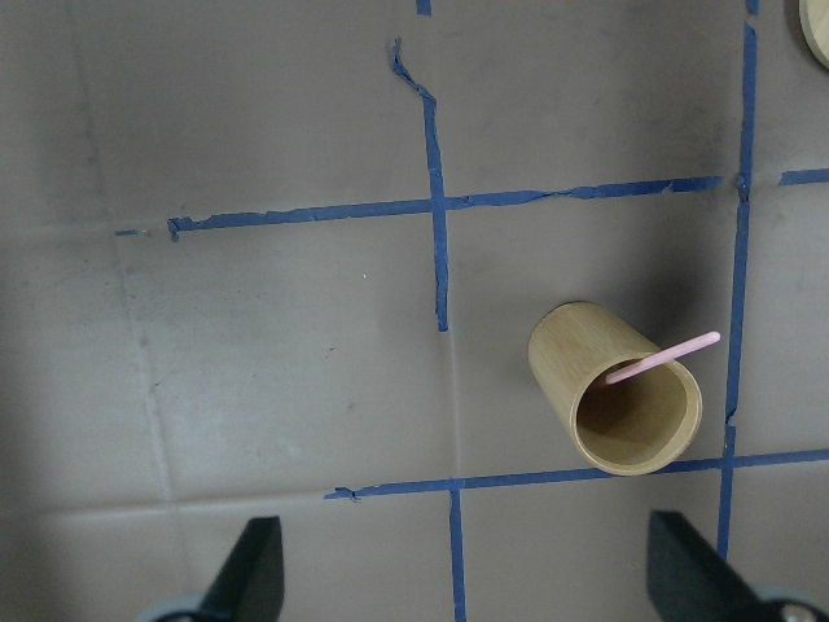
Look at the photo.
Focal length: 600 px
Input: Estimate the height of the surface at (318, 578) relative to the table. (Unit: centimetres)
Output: approximately 0.0cm
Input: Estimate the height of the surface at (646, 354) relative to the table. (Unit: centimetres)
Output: approximately 12.8cm
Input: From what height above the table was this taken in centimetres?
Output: approximately 46.4cm
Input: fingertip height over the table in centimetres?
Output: approximately 32.4cm
